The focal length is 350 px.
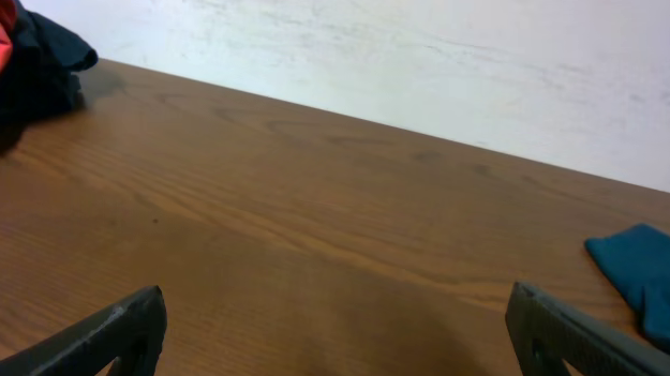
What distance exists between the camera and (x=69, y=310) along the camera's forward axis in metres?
0.257

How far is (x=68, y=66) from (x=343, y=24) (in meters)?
0.409

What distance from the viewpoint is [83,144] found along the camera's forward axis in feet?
1.432

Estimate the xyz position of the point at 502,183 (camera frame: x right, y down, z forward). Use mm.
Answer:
(242, -6, 501)

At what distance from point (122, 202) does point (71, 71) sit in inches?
11.24

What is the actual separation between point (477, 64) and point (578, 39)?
12.9cm

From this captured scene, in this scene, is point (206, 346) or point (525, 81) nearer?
point (206, 346)

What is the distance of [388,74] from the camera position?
1.849 ft

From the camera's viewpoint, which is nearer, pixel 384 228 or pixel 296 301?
pixel 296 301

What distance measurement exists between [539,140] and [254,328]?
0.517m

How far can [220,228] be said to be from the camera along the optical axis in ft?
1.142

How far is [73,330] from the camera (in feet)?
0.223

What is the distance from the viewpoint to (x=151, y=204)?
36.4 cm

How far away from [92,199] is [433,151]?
1.508 ft

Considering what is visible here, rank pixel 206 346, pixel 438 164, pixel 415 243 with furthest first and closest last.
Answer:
pixel 438 164, pixel 415 243, pixel 206 346

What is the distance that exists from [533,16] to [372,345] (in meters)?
0.476

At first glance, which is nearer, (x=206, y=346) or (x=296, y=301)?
(x=206, y=346)

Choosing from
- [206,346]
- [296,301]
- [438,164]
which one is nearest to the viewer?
[206,346]

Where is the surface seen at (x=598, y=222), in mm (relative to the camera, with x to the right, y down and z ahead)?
(346, 45, 454)

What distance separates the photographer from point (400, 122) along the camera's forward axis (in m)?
0.601

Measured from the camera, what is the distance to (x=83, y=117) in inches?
19.38

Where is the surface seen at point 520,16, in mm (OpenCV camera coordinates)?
(256, -236, 474)

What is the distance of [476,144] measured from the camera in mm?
583
